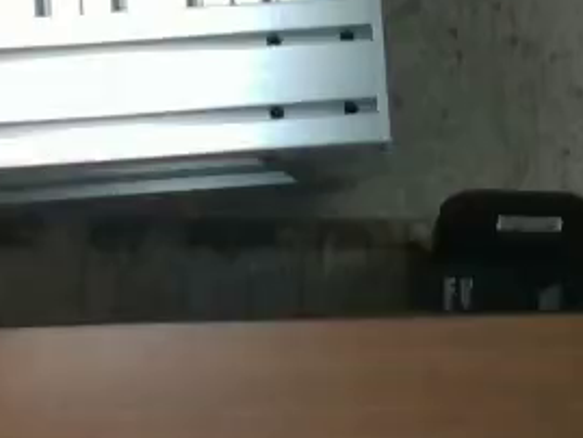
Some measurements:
Question: Depth reading at pixel (579, 202)?
Answer: approx. 0.91 m

Question: Distance between pixel (267, 306) and pixel (579, 202) please
Answer: approx. 0.49 m

Question: How much distance separates the camera from pixel (534, 48)?
Answer: approx. 1.30 m

Question: Distance between pixel (527, 55) and pixel (395, 272) please
Answer: approx. 0.25 m

Question: Of pixel (113, 29) and pixel (395, 272), which one is farther from the camera?
Answer: pixel (395, 272)

Question: Let me check the distance from pixel (534, 48) to pixel (280, 304).
Answer: approx. 0.36 m

Question: Please report the distance between the lens and pixel (527, 55).
Answer: approx. 1.30 m

Question: camera to pixel (280, 304) distance pls
Answer: approx. 1.33 m

